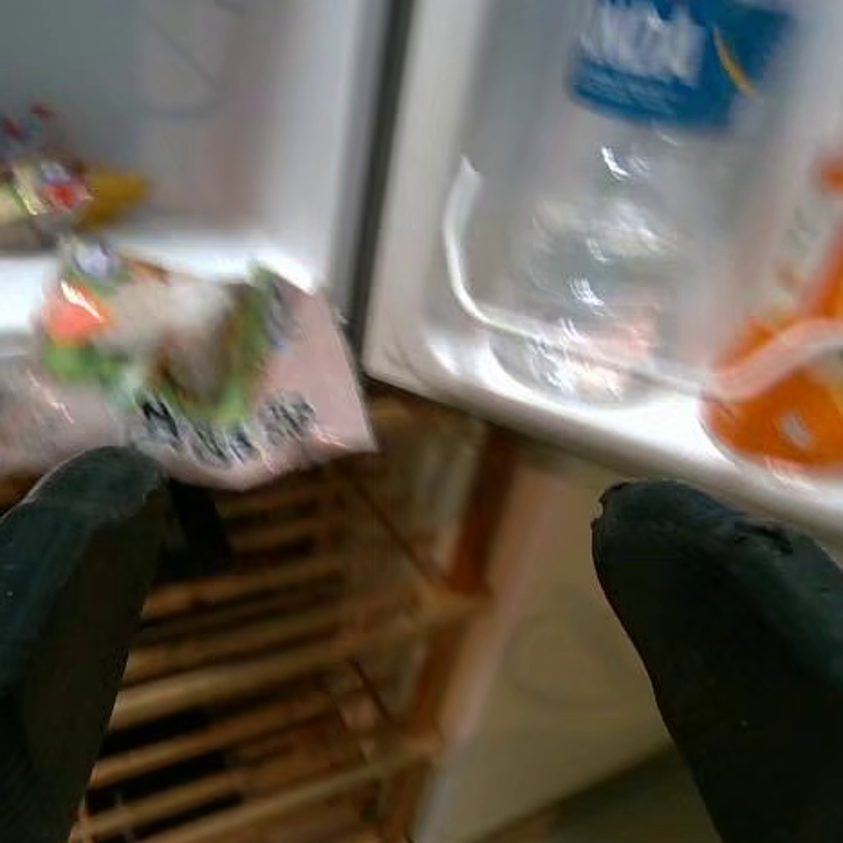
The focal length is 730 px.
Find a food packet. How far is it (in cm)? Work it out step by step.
Location: (224, 378)
Opposite edges: (34, 355), (354, 379)
Size in pixels = √((354 - 34)² + (379 - 355)²) = 321 px
Actual size ≈ 14.7 cm
Depth = focal length × actual size / size in pixels = 730 × 14.7 / 321 = 33.4 cm
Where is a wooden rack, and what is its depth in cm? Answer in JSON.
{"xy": [300, 656], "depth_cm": 50.6}
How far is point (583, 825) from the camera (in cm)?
85.5
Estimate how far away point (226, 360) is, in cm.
35.3
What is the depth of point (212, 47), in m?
0.503
